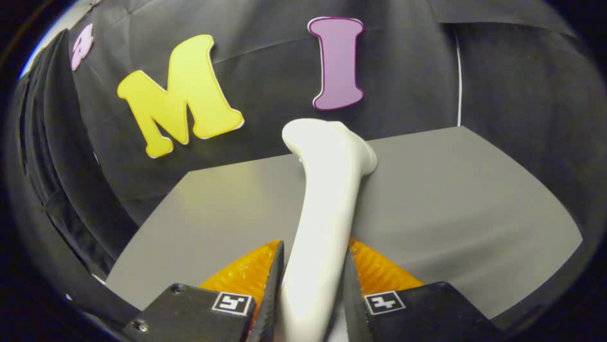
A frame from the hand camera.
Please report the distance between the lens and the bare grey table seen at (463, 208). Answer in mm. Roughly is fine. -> Relative to the camera, the bare grey table seen at (463, 208) sits at a depth of 140 mm.
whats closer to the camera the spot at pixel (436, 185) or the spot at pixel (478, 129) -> From the camera's viewpoint, the closer of the spot at pixel (436, 185) and the spot at pixel (478, 129) is the spot at pixel (436, 185).
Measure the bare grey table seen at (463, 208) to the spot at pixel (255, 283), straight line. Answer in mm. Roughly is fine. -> The direct distance between the bare grey table seen at (463, 208) and the spot at pixel (255, 283) works out to 176 mm.
